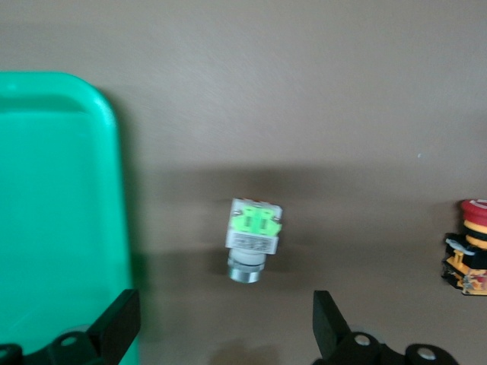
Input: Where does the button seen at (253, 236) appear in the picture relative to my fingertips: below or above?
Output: above
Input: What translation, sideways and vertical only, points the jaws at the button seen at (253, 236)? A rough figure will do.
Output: right by 16 mm, up by 18 mm
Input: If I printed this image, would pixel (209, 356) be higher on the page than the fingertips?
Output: no
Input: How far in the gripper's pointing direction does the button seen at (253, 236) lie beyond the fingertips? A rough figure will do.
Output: about 63 mm
